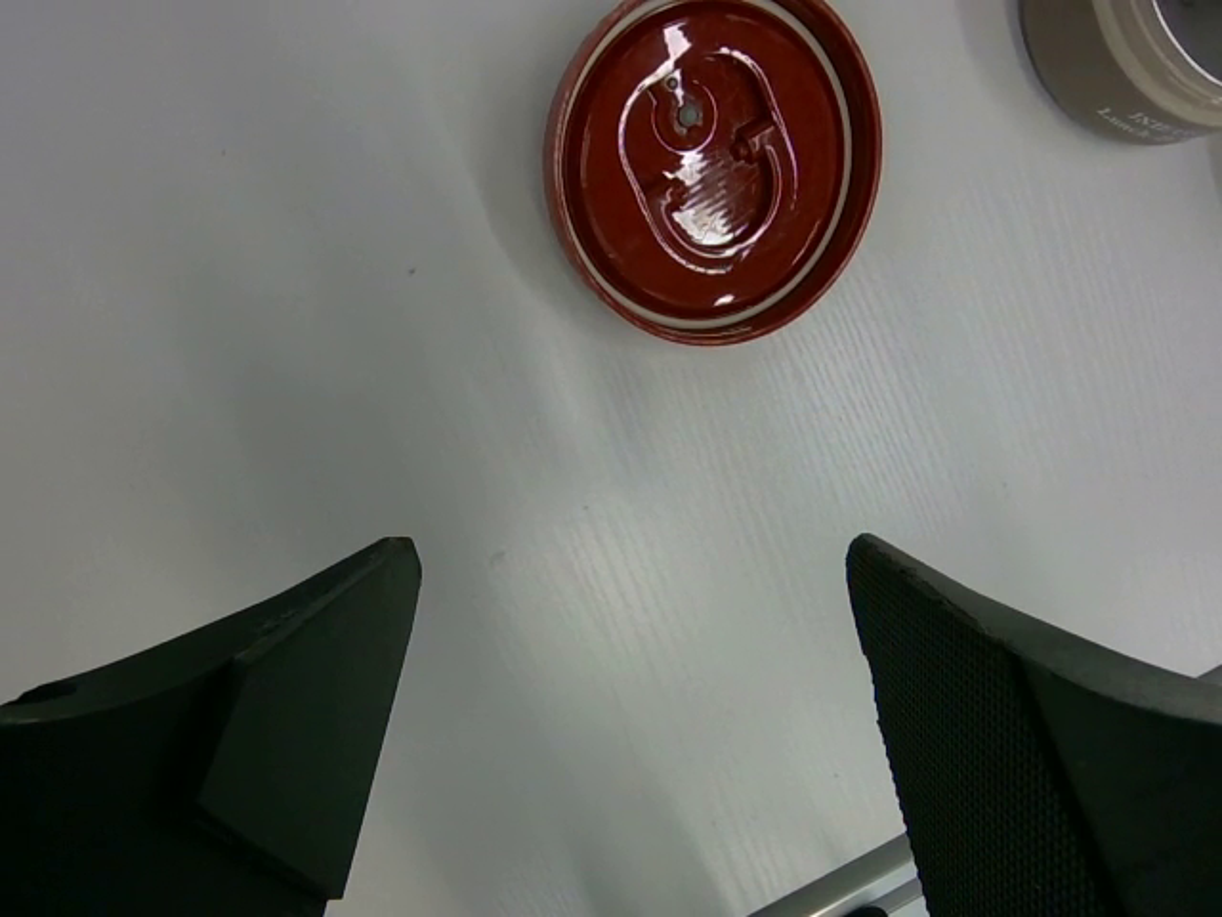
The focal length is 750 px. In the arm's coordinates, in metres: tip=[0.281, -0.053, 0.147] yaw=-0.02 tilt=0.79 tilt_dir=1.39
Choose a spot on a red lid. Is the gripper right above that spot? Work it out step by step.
Red lid: pixel (715, 132)
Where the gripper would land: (573, 477)
Offset right in the picture ≈ 0.047 m
Offset up in the picture ≈ 0.118 m
Picture right, in the arm's axes = (cos(yaw), sin(yaw)) = (cos(-0.02), sin(-0.02)) = (1.000, -0.020)
Picture up, in the arm's axes = (-sin(yaw), cos(yaw)) = (0.020, 1.000)
Move = offset right × picture right + offset up × picture up = 0.047 × (1.000, -0.020) + 0.118 × (0.020, 1.000) = (0.049, 0.117) m
New position = tip + move = (0.281, -0.053) + (0.049, 0.117) = (0.330, 0.064) m
Distance to move = √(0.049² + 0.117²) = 0.127 m
Lined up (within 0.02 m)? 0.127 ≥ 0.02, so no
